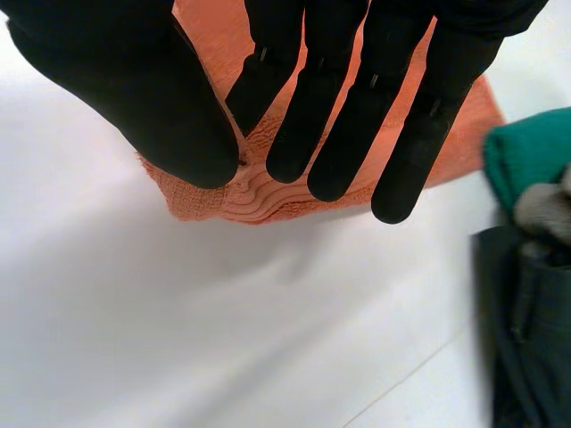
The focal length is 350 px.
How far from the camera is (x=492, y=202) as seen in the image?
1.019 feet

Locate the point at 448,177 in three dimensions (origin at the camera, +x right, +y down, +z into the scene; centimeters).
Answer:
(14.3, -2.9, 30.2)

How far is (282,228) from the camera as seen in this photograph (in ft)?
0.783

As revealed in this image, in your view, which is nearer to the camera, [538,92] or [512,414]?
[512,414]

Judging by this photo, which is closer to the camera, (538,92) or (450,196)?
(450,196)

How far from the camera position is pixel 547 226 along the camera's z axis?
0.876 ft

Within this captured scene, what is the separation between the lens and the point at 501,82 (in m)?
0.400

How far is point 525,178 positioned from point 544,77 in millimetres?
248

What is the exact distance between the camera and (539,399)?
0.831 ft

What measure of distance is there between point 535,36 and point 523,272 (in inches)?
15.26

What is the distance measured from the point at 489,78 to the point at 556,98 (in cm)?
14.3

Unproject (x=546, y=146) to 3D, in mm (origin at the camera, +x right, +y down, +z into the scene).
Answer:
(249, -61, 328)

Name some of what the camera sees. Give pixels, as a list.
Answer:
- dark cloth (526, 331)

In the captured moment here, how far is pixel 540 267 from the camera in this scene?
0.829 ft

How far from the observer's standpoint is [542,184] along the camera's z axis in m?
0.295

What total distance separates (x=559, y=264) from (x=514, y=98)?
232mm

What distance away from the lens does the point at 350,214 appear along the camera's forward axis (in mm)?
256
